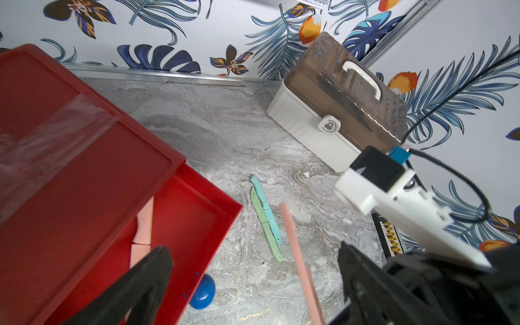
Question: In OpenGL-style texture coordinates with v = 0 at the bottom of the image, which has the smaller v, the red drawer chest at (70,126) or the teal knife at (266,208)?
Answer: the teal knife

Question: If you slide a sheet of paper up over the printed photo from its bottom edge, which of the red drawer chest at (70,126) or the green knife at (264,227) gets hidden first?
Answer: the green knife

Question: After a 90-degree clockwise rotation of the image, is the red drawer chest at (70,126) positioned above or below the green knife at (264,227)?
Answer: above

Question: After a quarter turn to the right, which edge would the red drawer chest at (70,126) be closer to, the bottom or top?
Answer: top

